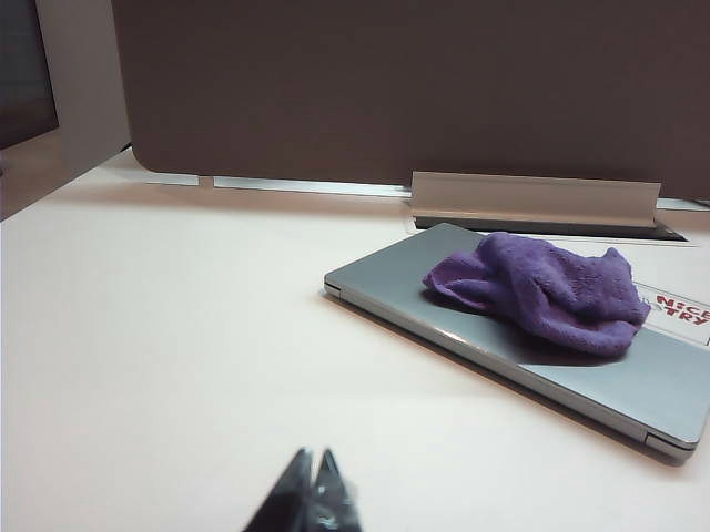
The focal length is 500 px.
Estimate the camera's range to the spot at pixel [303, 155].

Around 0.773 m.

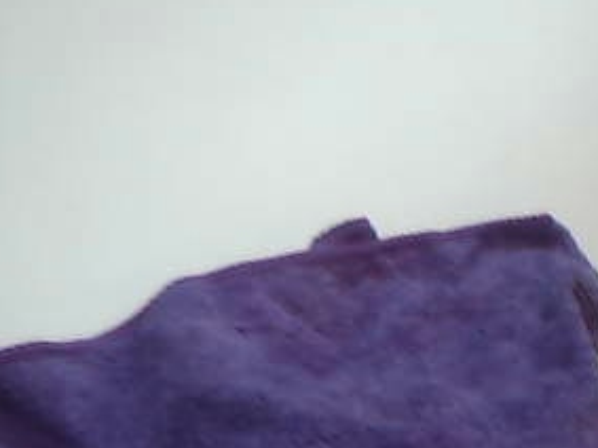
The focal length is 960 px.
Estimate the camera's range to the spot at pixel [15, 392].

Around 0.267 m.

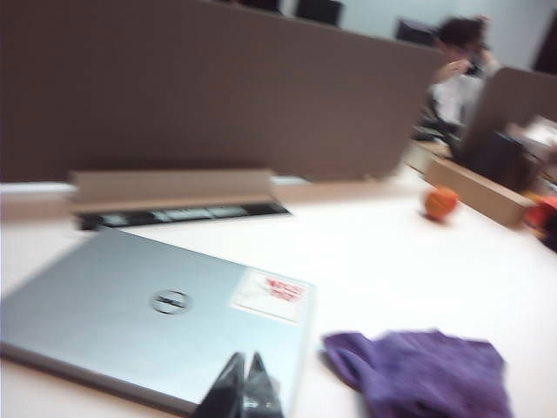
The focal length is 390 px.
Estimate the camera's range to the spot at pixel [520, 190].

Around 1.065 m.

